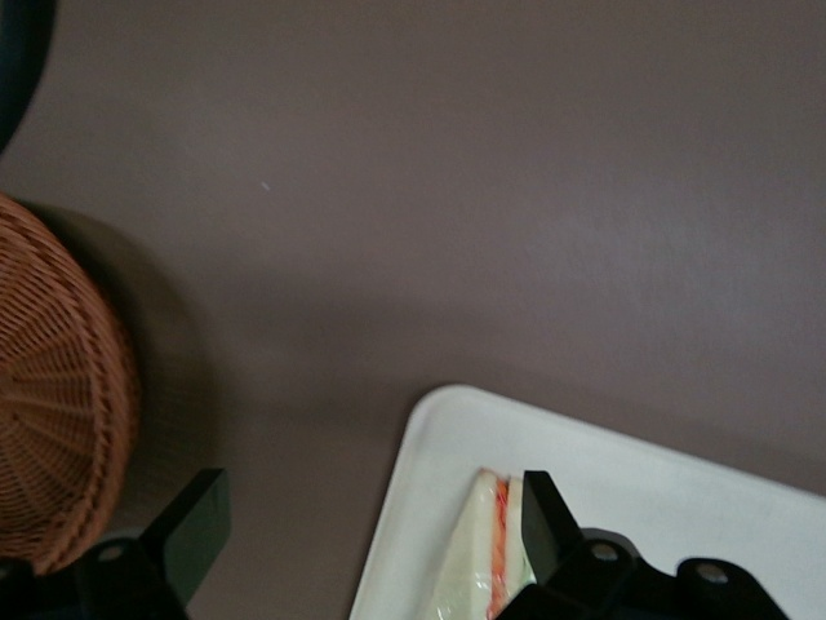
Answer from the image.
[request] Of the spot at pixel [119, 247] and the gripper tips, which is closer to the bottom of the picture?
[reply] The gripper tips
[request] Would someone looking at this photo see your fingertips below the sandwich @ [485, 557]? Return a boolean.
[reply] False
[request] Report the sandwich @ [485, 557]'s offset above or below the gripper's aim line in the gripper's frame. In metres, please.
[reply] 0.134 down
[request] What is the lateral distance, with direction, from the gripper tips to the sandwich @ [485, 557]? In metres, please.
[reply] 0.059 to the right
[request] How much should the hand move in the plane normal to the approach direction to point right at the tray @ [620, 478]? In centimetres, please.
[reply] 14.3 to the right, 7.6 down
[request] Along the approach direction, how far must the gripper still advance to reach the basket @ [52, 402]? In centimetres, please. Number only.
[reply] 18.0
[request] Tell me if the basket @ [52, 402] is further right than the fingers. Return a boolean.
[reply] False
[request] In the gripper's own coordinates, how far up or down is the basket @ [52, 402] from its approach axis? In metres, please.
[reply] 0.037 down
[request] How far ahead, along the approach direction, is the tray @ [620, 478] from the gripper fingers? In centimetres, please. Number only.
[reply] 14.4
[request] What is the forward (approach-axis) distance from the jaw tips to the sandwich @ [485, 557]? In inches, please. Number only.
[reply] 5.8
